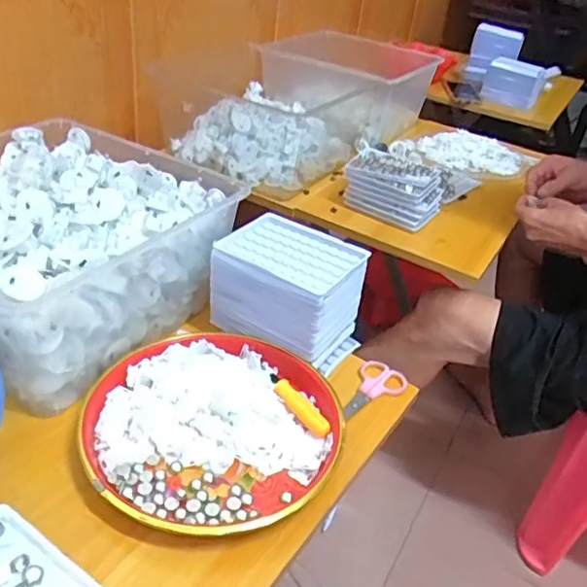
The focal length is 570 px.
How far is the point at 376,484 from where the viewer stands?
3.531 feet

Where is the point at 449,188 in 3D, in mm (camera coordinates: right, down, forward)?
(279, -188, 1027)

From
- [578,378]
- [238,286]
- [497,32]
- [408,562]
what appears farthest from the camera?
[497,32]

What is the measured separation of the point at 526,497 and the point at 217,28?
106.3cm

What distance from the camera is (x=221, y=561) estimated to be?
423 mm

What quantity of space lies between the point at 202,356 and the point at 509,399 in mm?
527

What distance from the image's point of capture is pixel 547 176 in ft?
3.047

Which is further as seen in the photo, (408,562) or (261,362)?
(408,562)

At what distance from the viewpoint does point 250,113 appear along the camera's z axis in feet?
3.190

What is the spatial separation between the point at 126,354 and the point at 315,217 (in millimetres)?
413

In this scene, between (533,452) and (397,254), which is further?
(533,452)

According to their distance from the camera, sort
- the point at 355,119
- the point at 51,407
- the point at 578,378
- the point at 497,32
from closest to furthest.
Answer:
the point at 51,407
the point at 578,378
the point at 355,119
the point at 497,32

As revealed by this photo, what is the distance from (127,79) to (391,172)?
0.471m

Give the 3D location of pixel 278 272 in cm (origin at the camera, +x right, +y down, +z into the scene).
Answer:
(-1.4, -2.0, 54.4)

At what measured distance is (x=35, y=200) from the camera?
52.9 centimetres

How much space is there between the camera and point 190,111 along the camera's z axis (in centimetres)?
87.9

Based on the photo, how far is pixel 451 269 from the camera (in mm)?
817

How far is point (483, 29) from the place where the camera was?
4.604 ft

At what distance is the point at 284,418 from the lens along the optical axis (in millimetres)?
523

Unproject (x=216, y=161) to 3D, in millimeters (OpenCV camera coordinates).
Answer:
(-123, -210, 919)

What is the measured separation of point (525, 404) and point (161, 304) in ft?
1.888

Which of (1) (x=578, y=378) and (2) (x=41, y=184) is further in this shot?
(1) (x=578, y=378)

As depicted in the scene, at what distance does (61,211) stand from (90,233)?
3.8cm
